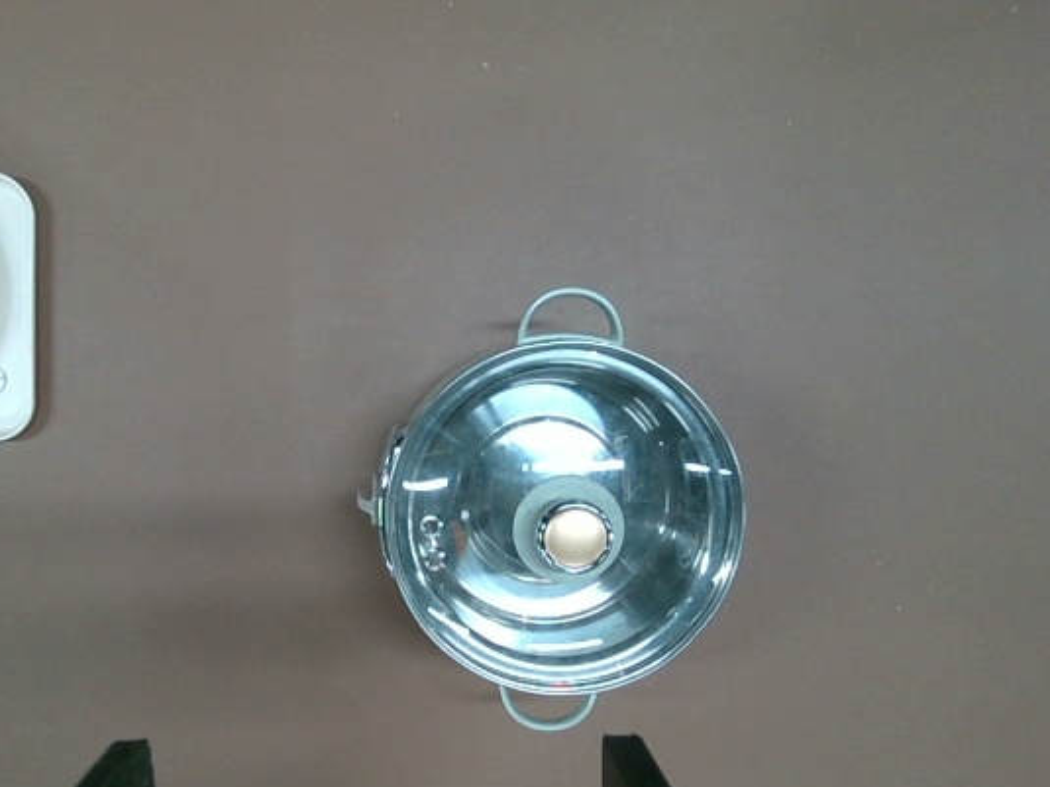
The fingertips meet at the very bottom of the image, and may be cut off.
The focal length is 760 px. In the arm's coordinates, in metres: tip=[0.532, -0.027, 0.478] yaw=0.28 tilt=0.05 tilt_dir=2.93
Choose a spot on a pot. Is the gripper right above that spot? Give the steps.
Pot: at (552, 505)
Going straight down, the gripper lands at: (434, 506)
Error right in the picture ~ 0.075 m
Error up in the picture ~ 0.012 m
Picture right, in the arm's axes = (cos(yaw), sin(yaw)) = (cos(0.28), sin(0.28)) = (0.961, 0.276)
Picture up, in the arm's axes = (-sin(yaw), cos(yaw)) = (-0.276, 0.961)
Move = error right * picture right + error up * picture up = 0.075 * (0.961, 0.276) + 0.012 * (-0.276, 0.961) = (0.069, 0.032) m
Goal = tip + move = (0.532, -0.027) + (0.069, 0.032) = (0.601, 0.005) m
Length of the move = sqrt(0.069**2 + 0.032**2) = 0.076 m
Lined up (within 0.02 m)? 0.076 >= 0.02, so no
